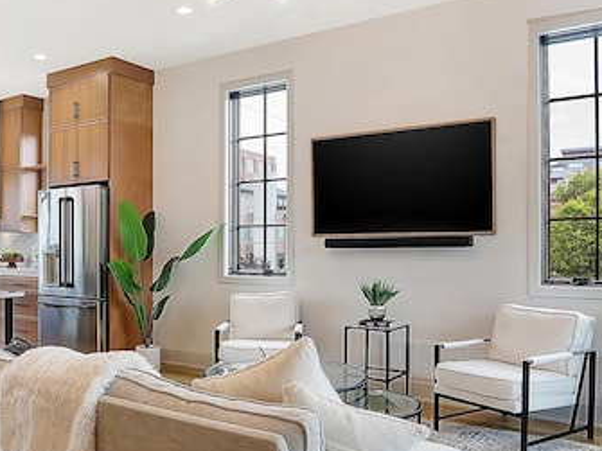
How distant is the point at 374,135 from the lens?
4.74 m

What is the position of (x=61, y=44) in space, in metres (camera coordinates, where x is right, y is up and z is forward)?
(-2.11, 1.60, 5.07)

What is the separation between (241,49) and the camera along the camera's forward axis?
17.8 ft

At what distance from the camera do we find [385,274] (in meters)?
4.77

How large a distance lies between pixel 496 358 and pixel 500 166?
4.31ft

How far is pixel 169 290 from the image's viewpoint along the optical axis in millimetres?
5770

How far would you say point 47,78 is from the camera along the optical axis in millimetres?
5939

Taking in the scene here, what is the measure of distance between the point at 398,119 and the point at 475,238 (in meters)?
1.06

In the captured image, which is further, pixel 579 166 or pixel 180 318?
pixel 180 318

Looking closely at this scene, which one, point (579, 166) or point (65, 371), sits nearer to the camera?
point (65, 371)

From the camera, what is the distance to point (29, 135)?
6691 mm

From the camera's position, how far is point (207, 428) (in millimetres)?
1527

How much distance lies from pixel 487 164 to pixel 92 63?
3.67 meters

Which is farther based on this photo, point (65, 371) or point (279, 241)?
point (279, 241)

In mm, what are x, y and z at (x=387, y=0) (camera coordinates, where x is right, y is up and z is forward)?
(593, 1612, 4508)

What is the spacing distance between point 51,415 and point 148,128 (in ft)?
14.6

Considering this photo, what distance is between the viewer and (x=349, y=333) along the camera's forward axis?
15.9 feet

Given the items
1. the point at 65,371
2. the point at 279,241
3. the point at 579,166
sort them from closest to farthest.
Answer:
the point at 65,371 < the point at 579,166 < the point at 279,241

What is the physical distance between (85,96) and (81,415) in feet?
15.1

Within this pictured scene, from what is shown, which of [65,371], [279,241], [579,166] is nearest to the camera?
[65,371]

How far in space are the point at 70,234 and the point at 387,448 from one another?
15.1 ft

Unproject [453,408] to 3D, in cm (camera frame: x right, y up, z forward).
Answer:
(106, -131, 443)

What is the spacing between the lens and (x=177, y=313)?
5.73 m
